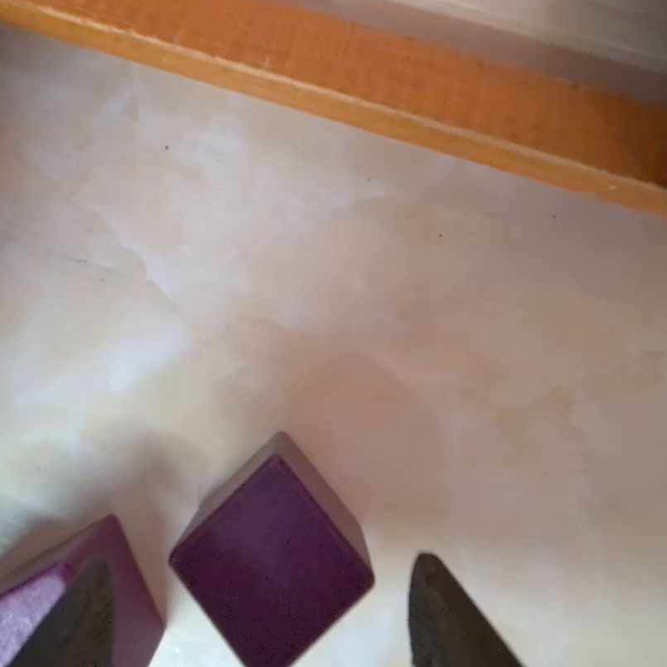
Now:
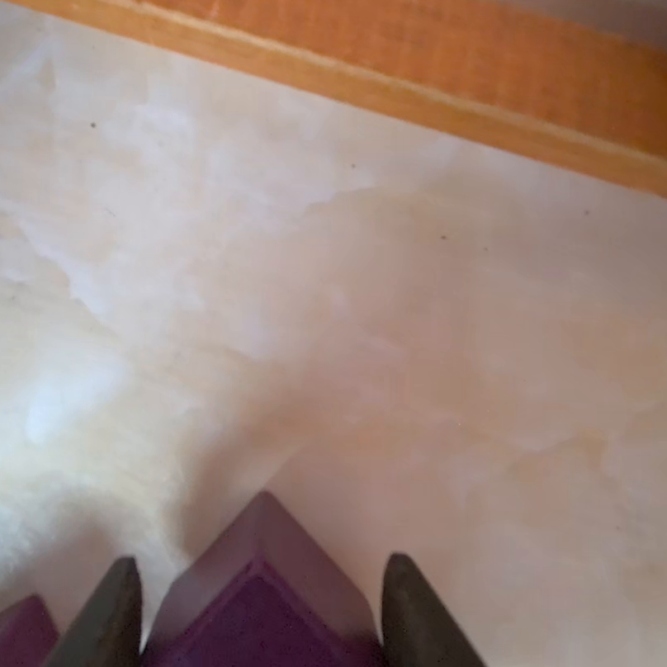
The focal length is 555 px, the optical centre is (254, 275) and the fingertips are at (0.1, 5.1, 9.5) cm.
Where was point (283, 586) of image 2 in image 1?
[293, 478]
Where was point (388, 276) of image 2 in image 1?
[396, 266]
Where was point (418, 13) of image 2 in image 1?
[416, 64]
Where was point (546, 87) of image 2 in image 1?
[510, 117]
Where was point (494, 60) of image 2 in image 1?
[472, 97]
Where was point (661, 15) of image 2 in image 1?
[611, 64]
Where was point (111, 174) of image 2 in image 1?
[180, 185]
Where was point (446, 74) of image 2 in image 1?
[435, 107]
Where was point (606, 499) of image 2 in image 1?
[574, 446]
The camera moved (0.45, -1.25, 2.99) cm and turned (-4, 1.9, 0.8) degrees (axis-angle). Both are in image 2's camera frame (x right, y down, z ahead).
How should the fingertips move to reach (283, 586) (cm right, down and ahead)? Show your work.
Same point in image 1: (293, 478)
Lens distortion: small
Corrected for the turn = (293, 478) rotated by (4, -1.9, -0.8) degrees = (276, 434)
Disparity in y = 434 − 586 = -152 px
Pixels from centre = 434 − 275 = 159 px
Depth = (focal length × move down − pixels from centre × move ahead) / disparity = (555 × (-1.25) − 159 × 2.99) / (-152) = (-693.75 − 475.41) / (-152) = -1169.16 / (-152) = 7.7 cm
Right of the camera ≈ 0.4 cm
Down from the camera ≈ 4.0 cm
From the fingertips = (right, down, depth) − fingertips = (0.4, 4.0, 7.7) − (0.1, 5.1, 9.5) = (0.3, -1.1, -1.8) cm
Is that point where the fingertips would close? maybe
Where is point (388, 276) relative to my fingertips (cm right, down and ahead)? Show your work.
Same point in image 1: (396, 266)
Lens distortion: small
Corrected for the turn = (396, 266) rotated by (4, -1.9, -0.8) degrees = (377, 226)
Disparity in y = 226 − 276 = -50 px
Pixels from centre = 226 − 275 = -49 px
Depth = (focal length × move down − pixels from centre × move ahead) / disparity = (555 × (-1.25) − (-49) × 2.99) / (-50) = (-693.75 − (-146.51)) / (-50) = -547.24 / (-50) = 10.9 cm
Right of the camera = (x − centre x) × depth / focal length = (388 − 254) × 10.9 / 555 = 2.6 cm
Down from the camera = (y − centre y) × depth / focal length = (276 − 275) × 10.9 / 555 = 0.0 cm
From the fingertips = (right, down, depth) − fingertips = (2.6, 0.0, 10.9) − (0.1, 5.1, 9.5) = (2.5, -5.1, 1.4) cm
Is that point where the fingertips would close? no
